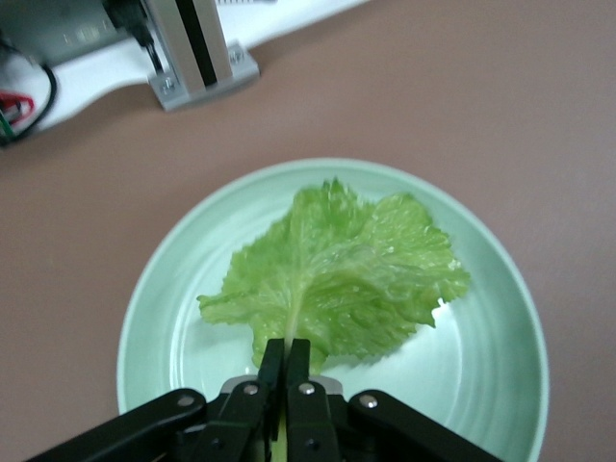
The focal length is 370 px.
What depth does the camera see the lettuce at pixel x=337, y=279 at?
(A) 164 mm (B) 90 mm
(A) 164 mm
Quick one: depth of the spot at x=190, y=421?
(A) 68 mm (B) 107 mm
(B) 107 mm
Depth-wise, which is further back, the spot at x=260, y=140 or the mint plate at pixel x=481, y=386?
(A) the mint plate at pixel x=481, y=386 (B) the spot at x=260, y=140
(B) the spot at x=260, y=140
